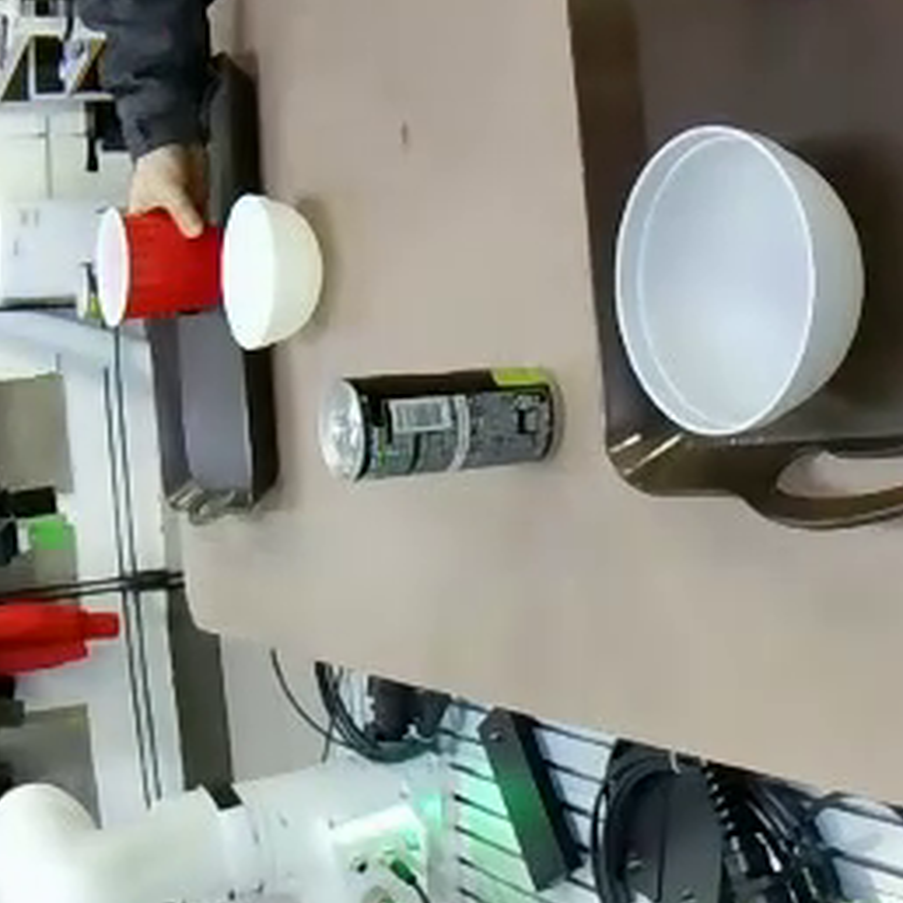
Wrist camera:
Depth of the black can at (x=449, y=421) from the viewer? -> 24.2 inches
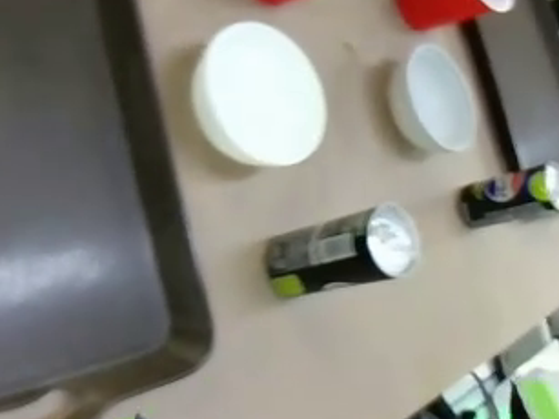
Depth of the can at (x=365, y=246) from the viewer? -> 17.0 inches
